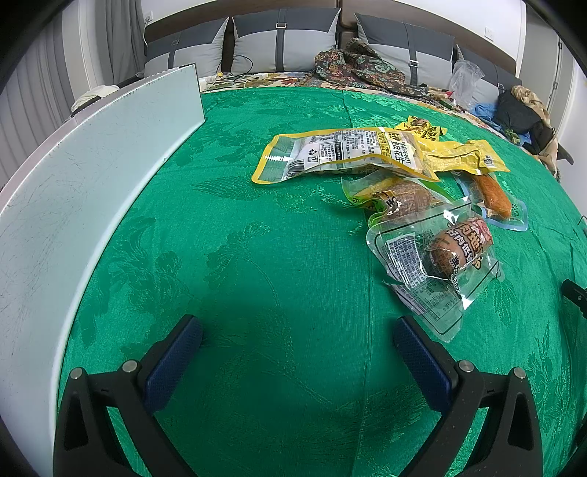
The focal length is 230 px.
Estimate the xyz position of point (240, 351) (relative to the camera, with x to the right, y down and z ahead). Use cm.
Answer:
(-2.7, 4.9, 10.4)

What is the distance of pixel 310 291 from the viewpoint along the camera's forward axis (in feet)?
0.407

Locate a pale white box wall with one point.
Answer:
(84, 176)

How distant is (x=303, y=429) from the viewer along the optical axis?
0.081 metres

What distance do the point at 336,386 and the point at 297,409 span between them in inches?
0.86

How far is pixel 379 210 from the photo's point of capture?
5.62 inches

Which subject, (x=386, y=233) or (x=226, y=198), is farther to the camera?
(x=226, y=198)

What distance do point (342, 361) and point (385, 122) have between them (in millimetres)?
328

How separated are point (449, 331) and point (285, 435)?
0.335 feet

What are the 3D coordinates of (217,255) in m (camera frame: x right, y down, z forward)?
(-0.050, 0.001, 0.139)

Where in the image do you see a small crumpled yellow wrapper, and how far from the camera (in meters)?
(422, 127), 0.250 meters

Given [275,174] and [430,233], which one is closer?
[430,233]

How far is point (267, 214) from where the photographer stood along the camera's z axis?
159mm

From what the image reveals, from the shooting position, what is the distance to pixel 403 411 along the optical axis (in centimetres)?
8.3

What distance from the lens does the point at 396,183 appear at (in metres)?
0.147

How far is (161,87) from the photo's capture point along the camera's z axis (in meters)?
0.170

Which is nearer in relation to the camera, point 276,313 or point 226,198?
point 276,313

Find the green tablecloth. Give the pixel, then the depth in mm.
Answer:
(257,257), 138 mm

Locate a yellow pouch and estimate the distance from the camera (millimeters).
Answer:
(462, 158), 178 millimeters

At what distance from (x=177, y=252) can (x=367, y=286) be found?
0.409ft

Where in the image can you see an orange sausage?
[495, 198]

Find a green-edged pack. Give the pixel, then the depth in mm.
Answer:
[396,200], 133 mm

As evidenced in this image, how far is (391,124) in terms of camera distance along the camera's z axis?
275mm
